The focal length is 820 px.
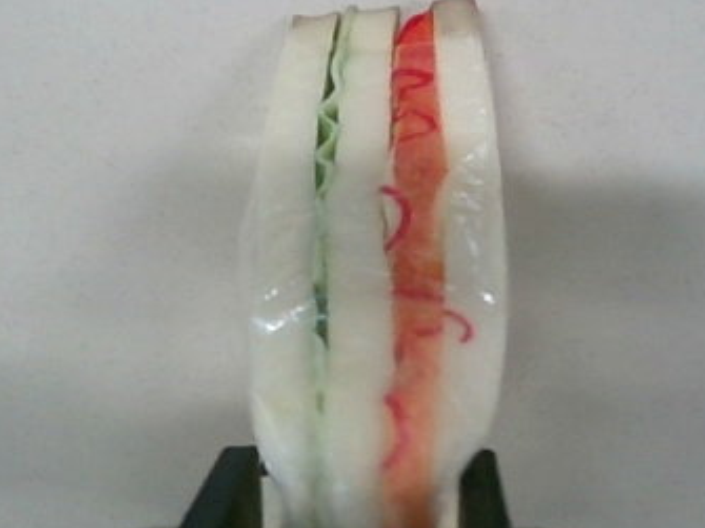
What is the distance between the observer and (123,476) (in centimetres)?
23.8

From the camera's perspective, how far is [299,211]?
0.156m

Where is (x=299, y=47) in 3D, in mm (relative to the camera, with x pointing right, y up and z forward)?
(-12, 49, 183)

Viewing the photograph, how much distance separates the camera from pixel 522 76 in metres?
0.202

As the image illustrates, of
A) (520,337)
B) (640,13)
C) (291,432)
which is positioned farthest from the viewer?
(520,337)

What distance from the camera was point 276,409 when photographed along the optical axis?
146 mm

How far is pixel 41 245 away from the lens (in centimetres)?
22.1

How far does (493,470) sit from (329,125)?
7.2cm

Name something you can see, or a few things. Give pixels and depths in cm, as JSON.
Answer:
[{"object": "sandwich", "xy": [371, 346], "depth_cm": 14.6}]

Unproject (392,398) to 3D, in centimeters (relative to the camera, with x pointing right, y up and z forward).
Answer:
(0.7, -2.4, 14.4)

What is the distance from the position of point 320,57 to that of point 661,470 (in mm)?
150

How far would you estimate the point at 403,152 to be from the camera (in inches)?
6.13

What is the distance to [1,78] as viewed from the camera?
8.25 inches

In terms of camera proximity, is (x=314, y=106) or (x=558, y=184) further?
(x=558, y=184)

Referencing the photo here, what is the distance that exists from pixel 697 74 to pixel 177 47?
131mm

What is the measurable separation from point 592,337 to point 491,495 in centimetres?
9.4

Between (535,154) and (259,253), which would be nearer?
(259,253)

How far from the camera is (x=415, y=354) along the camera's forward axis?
0.146 meters
